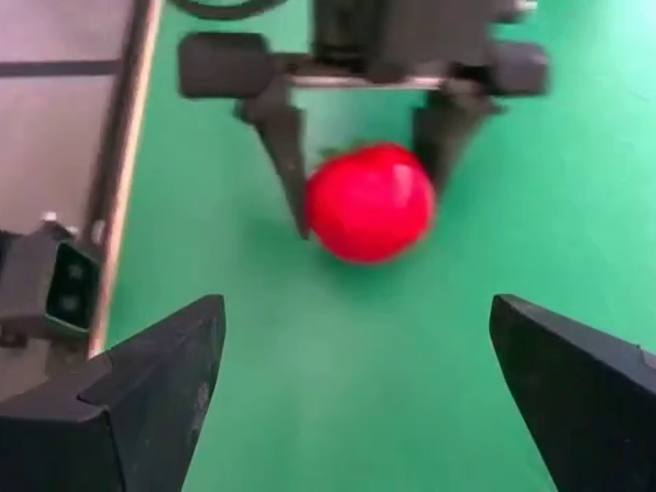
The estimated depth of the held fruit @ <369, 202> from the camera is 8.6 inches.
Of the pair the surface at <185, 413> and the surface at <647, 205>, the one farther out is the surface at <647, 205>.
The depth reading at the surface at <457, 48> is 6.7 inches.
